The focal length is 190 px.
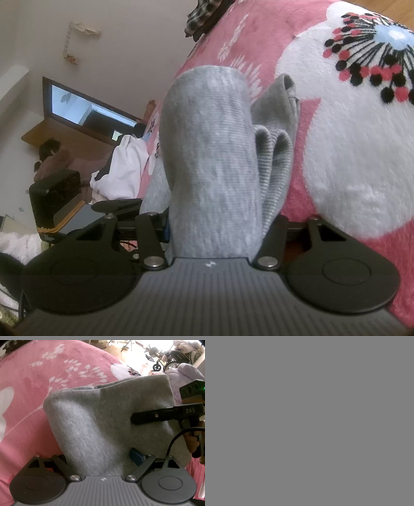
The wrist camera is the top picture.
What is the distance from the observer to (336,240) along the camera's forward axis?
0.064m

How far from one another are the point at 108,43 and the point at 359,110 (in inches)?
80.44

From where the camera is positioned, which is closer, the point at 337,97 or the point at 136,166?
the point at 337,97

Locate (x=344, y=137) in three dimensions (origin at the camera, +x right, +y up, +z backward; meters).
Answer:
(0.081, 0.017, -0.094)

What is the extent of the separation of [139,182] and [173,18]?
1.432 m

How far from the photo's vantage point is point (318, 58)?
0.411 ft

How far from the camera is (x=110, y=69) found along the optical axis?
1.657 metres

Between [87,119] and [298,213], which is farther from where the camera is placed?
[87,119]

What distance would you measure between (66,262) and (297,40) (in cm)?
24.5

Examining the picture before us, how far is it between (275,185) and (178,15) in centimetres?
170.7

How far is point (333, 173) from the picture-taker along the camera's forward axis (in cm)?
9.6

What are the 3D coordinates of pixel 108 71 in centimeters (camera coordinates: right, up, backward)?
(-106.7, 100.5, -168.7)

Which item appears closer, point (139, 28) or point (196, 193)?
point (196, 193)

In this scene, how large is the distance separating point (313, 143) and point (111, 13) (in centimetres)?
192.3

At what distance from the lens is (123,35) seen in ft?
4.428

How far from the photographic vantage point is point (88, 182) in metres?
0.862

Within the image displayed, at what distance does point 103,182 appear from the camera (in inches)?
24.63

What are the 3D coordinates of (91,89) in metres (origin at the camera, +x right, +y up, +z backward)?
(-1.406, 0.919, -1.862)

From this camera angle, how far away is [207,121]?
0.254 ft

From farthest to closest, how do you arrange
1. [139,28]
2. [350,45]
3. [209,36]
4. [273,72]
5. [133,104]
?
1. [133,104]
2. [139,28]
3. [209,36]
4. [273,72]
5. [350,45]

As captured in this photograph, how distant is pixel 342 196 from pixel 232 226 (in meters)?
0.066

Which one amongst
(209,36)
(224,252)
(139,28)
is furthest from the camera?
(139,28)

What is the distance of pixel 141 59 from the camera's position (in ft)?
5.200
